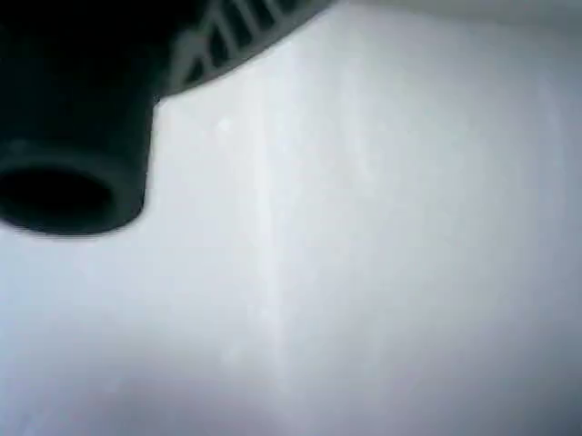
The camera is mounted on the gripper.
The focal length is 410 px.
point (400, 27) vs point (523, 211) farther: Point (523, 211).
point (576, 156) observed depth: 18.6 cm.
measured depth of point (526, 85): 17.5 cm.
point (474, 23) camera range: 16.6 cm.
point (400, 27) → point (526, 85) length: 6.0 cm.
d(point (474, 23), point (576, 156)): 7.8 cm.
